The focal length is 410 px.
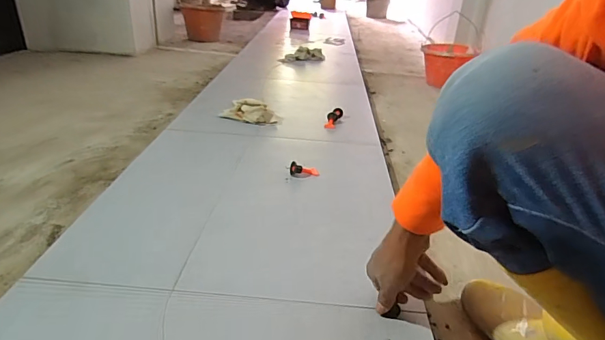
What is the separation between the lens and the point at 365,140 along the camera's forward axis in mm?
1171

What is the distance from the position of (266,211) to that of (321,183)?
0.573 ft

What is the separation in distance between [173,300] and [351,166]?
0.56m

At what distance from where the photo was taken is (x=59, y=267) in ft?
2.04

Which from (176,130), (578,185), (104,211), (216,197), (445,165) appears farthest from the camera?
(176,130)

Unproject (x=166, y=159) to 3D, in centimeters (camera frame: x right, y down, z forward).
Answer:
(-31.0, -2.4, 93.5)

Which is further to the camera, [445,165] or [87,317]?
[87,317]

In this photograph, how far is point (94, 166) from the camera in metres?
0.97

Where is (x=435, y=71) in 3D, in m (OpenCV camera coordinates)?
(0.535, -0.397, 1.654)

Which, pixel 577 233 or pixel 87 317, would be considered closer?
pixel 577 233

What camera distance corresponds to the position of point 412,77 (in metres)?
1.91

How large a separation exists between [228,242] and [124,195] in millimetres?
249

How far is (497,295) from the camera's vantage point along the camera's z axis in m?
0.59

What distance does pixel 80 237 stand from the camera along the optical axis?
676 mm

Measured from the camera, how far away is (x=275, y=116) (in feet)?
4.01

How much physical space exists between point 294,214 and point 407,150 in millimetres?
478

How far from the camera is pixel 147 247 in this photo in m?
0.66

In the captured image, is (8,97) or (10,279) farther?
(8,97)

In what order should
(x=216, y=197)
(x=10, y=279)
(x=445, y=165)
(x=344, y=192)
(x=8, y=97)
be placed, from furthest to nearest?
(x=8, y=97)
(x=344, y=192)
(x=216, y=197)
(x=10, y=279)
(x=445, y=165)

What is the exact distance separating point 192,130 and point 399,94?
88.1 cm

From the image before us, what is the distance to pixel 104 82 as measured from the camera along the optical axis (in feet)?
5.01

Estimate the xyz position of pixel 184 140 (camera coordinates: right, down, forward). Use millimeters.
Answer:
(-303, -75, 1057)

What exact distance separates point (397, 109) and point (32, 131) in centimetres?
113.3
